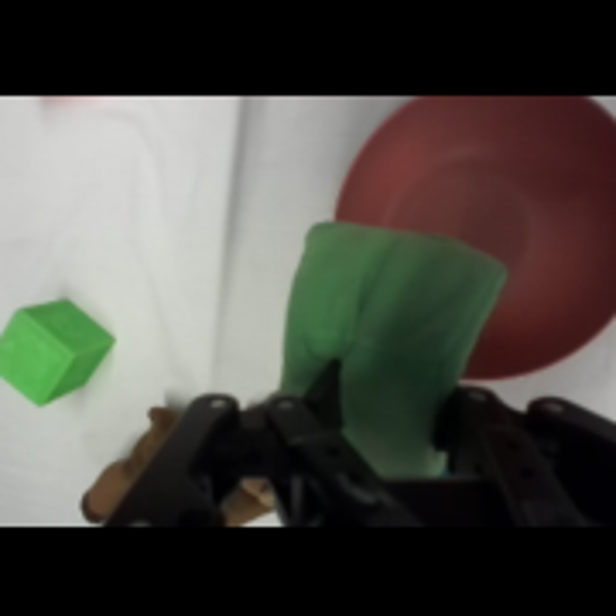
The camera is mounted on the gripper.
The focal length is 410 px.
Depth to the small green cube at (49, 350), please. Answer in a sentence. It's roughly 0.306 meters from the lens.
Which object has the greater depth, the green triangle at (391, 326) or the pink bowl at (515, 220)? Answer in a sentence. The farther one is the pink bowl.
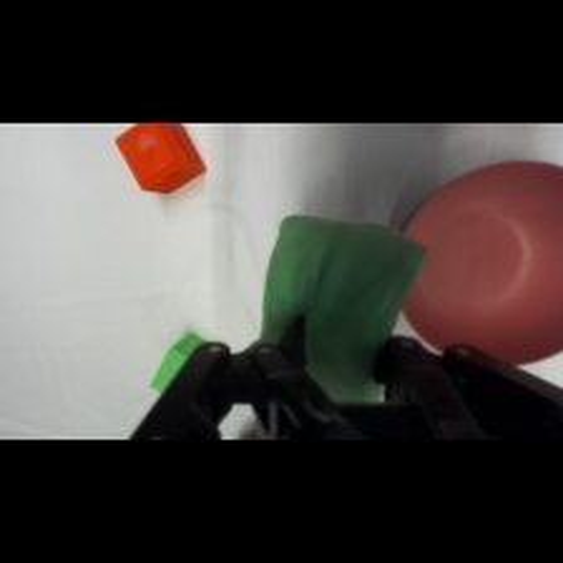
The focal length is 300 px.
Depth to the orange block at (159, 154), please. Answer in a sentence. It's roughly 0.291 meters from the lens.
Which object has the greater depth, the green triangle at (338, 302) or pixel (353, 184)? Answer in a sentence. The farther one is pixel (353, 184).
